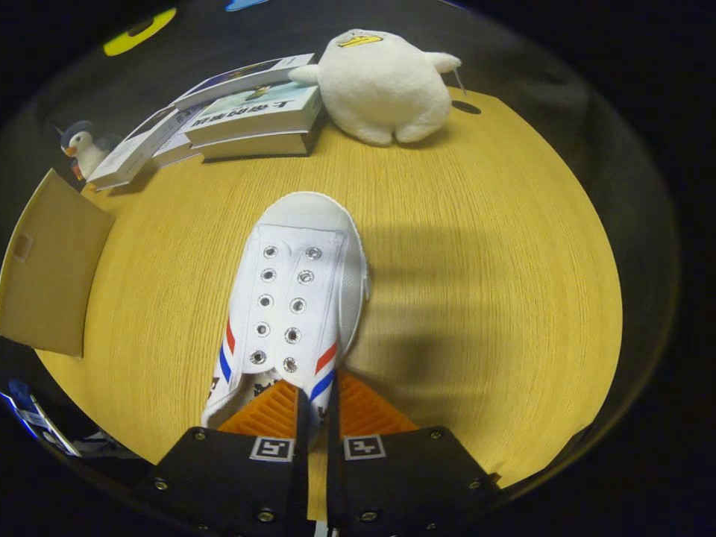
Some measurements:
<question>What depth does the camera see pixel 410,121 at? Roughly is fine. Write numbers in words.</question>
<answer>Two hundred seven millimetres.</answer>
<question>What depth does the camera see pixel 473,301 at? Roughly is fine. Write numbers in words.</question>
<answer>One hundred eighty-three millimetres.</answer>
<question>What depth does the camera see the white shoe at 294,297 at? Roughly is fine. Write numbers in words.</question>
<answer>One hundred thirty millimetres.</answer>
<question>What depth does the camera see pixel 517,324 at? Roughly is fine. Write numbers in words.</question>
<answer>One hundred seventy-two millimetres.</answer>
<question>What depth does the camera see pixel 156,302 at? Roughly is fine. Write numbers in words.</question>
<answer>One hundred ninety-four millimetres.</answer>
<question>What depth does the camera see pixel 522,306 at? Roughly is fine. Write numbers in words.</question>
<answer>One hundred seventy-nine millimetres.</answer>
